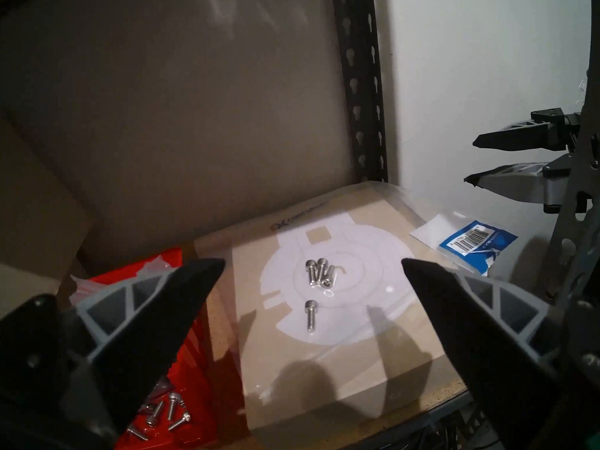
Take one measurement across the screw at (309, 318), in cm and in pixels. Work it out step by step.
Physical size ≈ 2.2 cm
Edge pixels: (308, 331), (312, 299)
Size in the image = √((312 − 308)² + (331 − 299)²) = 32 px
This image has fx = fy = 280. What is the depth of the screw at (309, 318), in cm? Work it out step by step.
Distance from the camera = focal length × physical size ÷ size in the image = 280 × 2.2 ÷ 32 = 19.2 cm
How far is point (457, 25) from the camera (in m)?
0.402
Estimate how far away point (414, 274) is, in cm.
10.2
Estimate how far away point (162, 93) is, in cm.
32.4
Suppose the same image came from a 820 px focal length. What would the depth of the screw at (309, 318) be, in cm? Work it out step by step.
Distance from the camera = focal length × physical size ÷ size in the image = 820 × 2.2 ÷ 32 = 56.4 cm
